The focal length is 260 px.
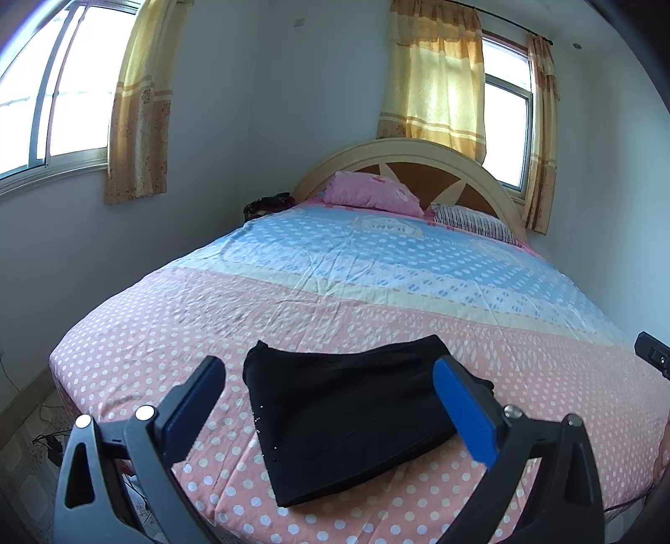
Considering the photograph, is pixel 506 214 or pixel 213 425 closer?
pixel 213 425

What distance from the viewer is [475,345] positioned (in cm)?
40.1

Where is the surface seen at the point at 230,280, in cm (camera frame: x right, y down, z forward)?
(-21.0, -1.2, 52.9)

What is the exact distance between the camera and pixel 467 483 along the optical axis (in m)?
0.18

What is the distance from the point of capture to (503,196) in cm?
156.9

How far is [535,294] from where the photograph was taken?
0.65 meters

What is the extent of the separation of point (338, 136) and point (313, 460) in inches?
81.48

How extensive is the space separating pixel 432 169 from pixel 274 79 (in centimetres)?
152.1

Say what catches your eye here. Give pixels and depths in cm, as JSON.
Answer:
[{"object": "bed", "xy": [293, 301], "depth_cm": 48.3}, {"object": "striped pillow", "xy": [473, 222], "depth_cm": 144.3}, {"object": "pants", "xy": [352, 414], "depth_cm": 24.0}, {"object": "pink pillow", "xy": [373, 195], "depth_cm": 143.7}]

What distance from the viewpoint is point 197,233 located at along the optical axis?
161.5cm

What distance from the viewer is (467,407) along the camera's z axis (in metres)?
0.07

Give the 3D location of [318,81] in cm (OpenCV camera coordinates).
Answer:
(-7.1, -165.3, 158.9)

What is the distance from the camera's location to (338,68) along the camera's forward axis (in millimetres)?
1504

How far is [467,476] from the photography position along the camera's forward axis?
18.4 cm

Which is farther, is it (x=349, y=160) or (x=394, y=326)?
(x=349, y=160)

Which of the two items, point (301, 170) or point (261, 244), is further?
point (301, 170)

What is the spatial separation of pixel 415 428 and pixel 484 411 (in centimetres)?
20.5

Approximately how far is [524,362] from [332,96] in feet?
6.92
